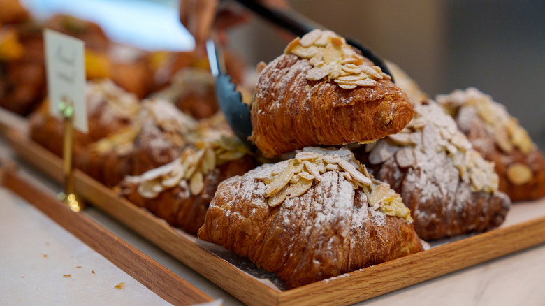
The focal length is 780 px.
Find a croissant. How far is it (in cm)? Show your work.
Pixel: (309, 216)
Edge pixels: (207, 212), (410, 223)
Apparent span = sqrt((410 - 207)^2 + (223 - 212)^2) = 203 px
Actual span ≈ 12.2 cm
Distance = focal length * actual span / apparent span = 780 * 12.2 / 203 = 46.9 cm
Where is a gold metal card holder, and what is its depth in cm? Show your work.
Pixel: (68, 156)
Edge pixels: (66, 97), (73, 210)
Apparent span = sqrt((73 - 66)^2 + (210 - 97)^2) = 113 px
Actual span ≈ 9.5 cm
Distance = focal length * actual span / apparent span = 780 * 9.5 / 113 = 65.6 cm
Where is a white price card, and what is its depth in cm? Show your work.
Pixel: (66, 76)
Edge pixels: (58, 32), (76, 128)
Apparent span = sqrt((76 - 58)^2 + (128 - 32)^2) = 98 px
Actual span ≈ 7.9 cm
Distance = focal length * actual span / apparent span = 780 * 7.9 / 98 = 62.9 cm
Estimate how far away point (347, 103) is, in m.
0.46
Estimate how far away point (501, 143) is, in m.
0.61
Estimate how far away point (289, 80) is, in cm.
48.8
